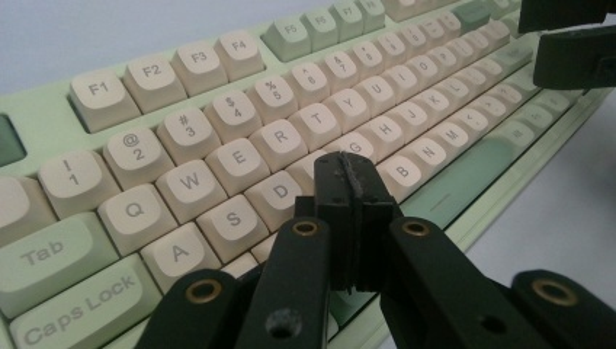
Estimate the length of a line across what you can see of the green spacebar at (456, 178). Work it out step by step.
True size ≈ 1.7 cm
Edge pixels: (447, 167), (474, 199)
Apparent size = √((474 - 447)² + (199 - 167)²) = 42 px
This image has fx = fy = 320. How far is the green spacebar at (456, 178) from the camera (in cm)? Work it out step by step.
Depth = focal length · true size / apparent size = 320 · 1.7 / 42 = 13.0 cm
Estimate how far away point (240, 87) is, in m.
0.134
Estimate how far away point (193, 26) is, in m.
0.194
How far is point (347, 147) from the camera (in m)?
0.127
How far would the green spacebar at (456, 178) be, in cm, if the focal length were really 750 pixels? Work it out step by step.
Depth = focal length · true size / apparent size = 750 · 1.7 / 42 = 30.4 cm
